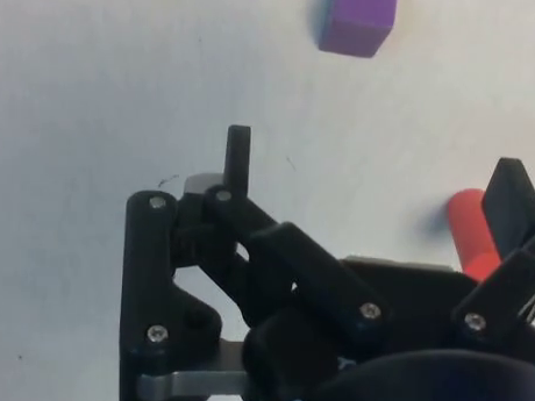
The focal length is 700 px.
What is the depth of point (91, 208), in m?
0.448
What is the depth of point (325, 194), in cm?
43.5
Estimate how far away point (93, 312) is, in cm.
51.1
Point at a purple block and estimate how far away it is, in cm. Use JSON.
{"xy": [364, 1], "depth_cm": 33.1}
